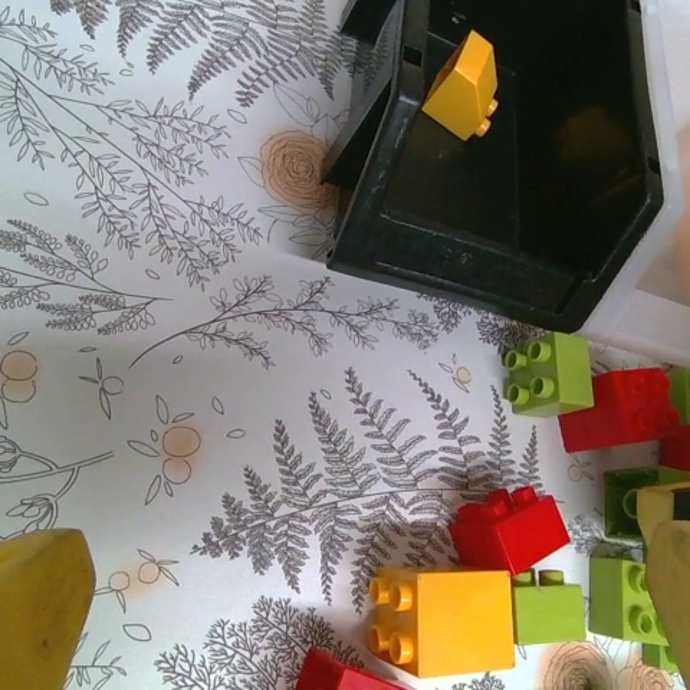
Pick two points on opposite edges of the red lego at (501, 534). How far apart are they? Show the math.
Actual size: about 4.3 cm
Endpoints: (459, 555), (556, 508)
Size in pixels = sqrt((556 - 459)^2 + (555 - 508)^2) = 108 px
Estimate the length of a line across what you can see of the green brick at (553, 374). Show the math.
Actual size: about 3.6 cm
Endpoints: (509, 378), (589, 372)
Size in pixels = sqrt((589 - 509)^2 + (378 - 372)^2) = 80 px
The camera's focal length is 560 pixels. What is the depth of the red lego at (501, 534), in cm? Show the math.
Distance from the camera = focal length * actual size / size in pixels = 560 * 4.3 / 108 = 22.3 cm
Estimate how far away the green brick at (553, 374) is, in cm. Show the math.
Distance from the camera = focal length * actual size / size in pixels = 560 * 3.6 / 80 = 25.2 cm
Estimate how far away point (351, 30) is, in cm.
28.0
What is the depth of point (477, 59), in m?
0.268
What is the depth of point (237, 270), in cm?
22.3
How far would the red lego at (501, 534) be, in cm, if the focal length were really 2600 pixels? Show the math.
Distance from the camera = focal length * actual size / size in pixels = 2600 * 4.3 / 108 = 103.5 cm
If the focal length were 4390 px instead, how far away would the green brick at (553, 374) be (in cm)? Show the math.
Distance from the camera = focal length * actual size / size in pixels = 4390 * 3.6 / 80 = 197.6 cm
